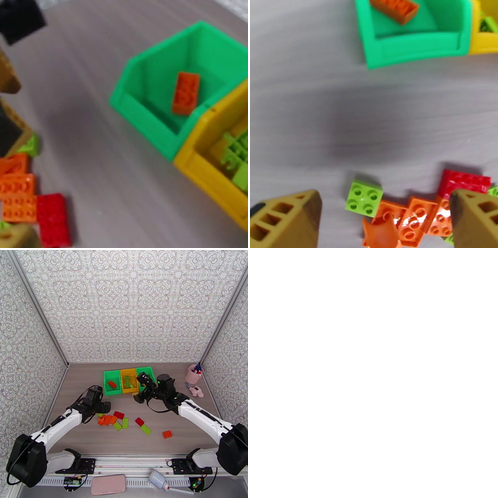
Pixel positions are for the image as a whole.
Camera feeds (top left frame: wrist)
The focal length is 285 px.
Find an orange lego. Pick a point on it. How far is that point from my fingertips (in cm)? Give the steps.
Where the fingertips would meet: at (161, 244), depth ~ 9.0 cm
Orange lego: at (185, 92), depth ~ 39.5 cm
Ahead = object depth - fingertip depth = 39.5 - 9.0 = 30.5 cm
Right of the fingertips ~ 4.1 cm
Down from the fingertips ~ -6.5 cm
Straight-line distance = sqrt(ahead**2 + right**2 + down**2) = sqrt(30.5**2 + 4.1**2 + (-6.5)**2) = 31.5 cm
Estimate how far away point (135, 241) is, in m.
0.289
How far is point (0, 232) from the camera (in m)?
0.079
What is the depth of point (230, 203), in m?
0.279
